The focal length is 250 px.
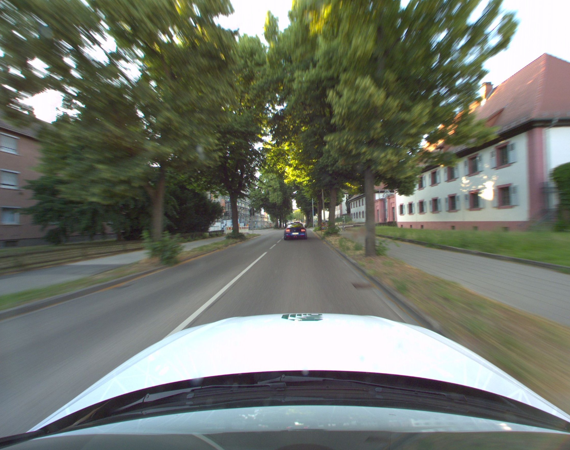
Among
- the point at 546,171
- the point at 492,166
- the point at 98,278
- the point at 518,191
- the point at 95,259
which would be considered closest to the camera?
the point at 98,278

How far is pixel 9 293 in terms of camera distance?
6480 mm

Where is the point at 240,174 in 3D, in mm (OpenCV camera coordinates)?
(-4128, -4700, 23475)

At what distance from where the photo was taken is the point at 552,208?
14.6 meters

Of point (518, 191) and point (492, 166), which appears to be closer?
point (518, 191)

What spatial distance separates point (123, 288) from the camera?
272 inches

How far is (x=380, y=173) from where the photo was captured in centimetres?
821

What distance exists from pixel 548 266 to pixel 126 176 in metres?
12.0

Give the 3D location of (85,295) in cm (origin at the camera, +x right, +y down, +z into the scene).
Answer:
(-483, 168, 639)

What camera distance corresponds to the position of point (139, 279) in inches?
321

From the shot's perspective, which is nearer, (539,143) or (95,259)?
(95,259)

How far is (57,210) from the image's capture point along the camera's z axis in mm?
17553

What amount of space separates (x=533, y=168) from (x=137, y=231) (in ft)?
101

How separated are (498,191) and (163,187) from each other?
22.3 meters

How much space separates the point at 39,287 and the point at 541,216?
78.1 feet

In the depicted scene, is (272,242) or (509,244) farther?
(272,242)

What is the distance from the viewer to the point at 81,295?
6.30m

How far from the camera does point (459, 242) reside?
10051 millimetres

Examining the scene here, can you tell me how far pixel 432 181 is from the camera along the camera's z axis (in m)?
26.9

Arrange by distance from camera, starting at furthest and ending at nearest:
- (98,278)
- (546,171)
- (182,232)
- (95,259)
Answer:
(182,232), (546,171), (95,259), (98,278)

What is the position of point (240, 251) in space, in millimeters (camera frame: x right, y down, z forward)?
(-2506, 1495, 14400)

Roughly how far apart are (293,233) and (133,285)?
515 inches

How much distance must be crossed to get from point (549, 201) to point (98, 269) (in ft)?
78.5
